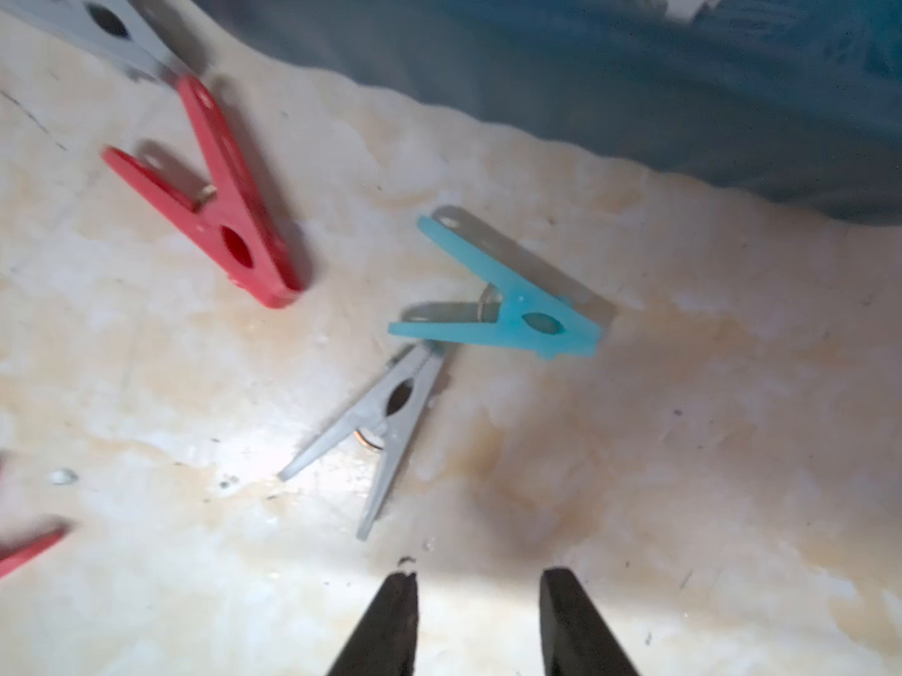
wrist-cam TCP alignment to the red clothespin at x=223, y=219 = 6.4 cm to the left; 7.2 cm up
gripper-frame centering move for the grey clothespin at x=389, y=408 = 2.6 cm to the left; 2.3 cm up
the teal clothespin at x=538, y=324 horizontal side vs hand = right
